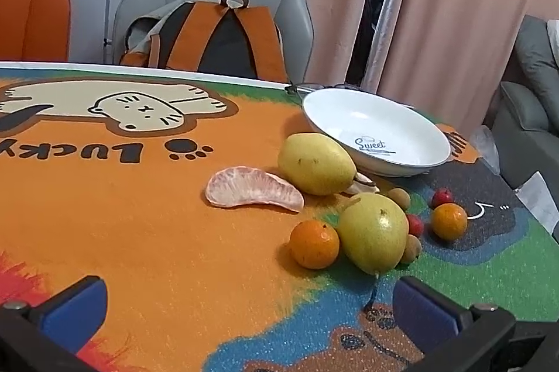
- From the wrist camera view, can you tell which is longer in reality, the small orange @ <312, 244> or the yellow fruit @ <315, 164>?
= yellow fruit
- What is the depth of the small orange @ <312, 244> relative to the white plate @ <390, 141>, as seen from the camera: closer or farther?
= closer
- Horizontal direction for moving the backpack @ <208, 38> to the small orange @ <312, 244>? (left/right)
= right
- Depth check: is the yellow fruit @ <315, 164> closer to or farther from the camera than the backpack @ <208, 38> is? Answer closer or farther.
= closer
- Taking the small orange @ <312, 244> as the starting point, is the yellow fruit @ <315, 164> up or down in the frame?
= up
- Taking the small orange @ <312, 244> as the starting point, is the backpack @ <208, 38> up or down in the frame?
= up
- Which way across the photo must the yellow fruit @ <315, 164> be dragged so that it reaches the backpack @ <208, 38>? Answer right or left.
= left
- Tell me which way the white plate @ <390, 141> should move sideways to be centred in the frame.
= left
